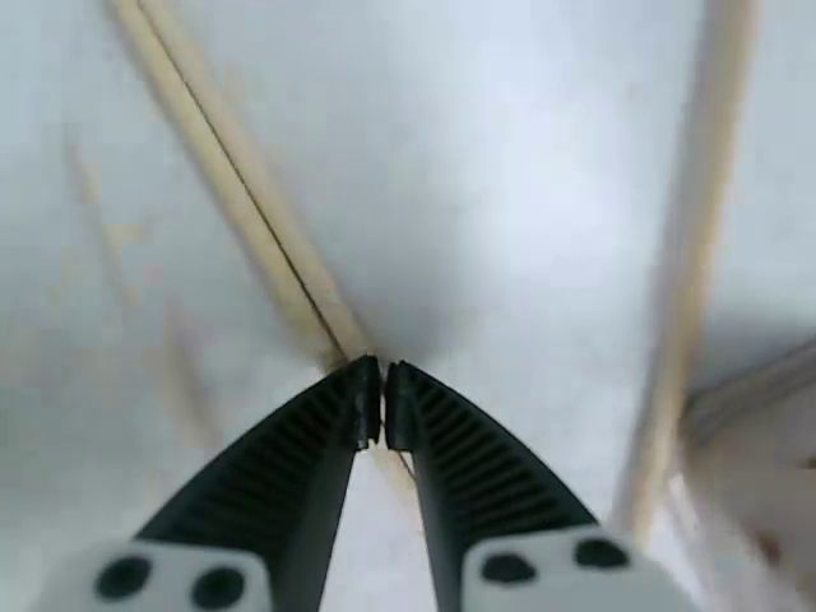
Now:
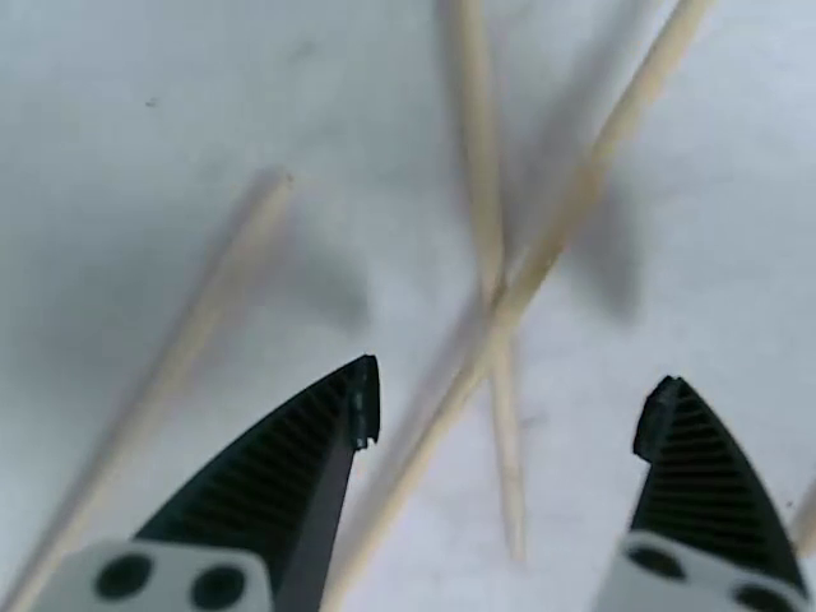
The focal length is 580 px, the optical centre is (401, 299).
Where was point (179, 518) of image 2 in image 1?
on the gripper
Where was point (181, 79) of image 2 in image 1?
out of view
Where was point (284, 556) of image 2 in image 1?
on the gripper
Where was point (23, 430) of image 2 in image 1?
out of view
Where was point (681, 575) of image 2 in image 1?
on the gripper
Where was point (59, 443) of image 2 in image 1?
out of view
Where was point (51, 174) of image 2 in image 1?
out of view
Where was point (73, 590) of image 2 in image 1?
on the gripper
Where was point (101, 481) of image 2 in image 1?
out of view
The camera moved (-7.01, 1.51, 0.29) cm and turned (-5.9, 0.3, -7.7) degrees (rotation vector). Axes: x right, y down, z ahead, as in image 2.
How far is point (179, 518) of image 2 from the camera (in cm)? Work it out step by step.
In image 1: it moves with the camera, so can't triangulate
Estimated depth ≈ 8.7 cm
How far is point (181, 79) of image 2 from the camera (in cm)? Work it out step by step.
In image 1: out of view, so can't triangulate
Estimated depth ≈ 11.7 cm
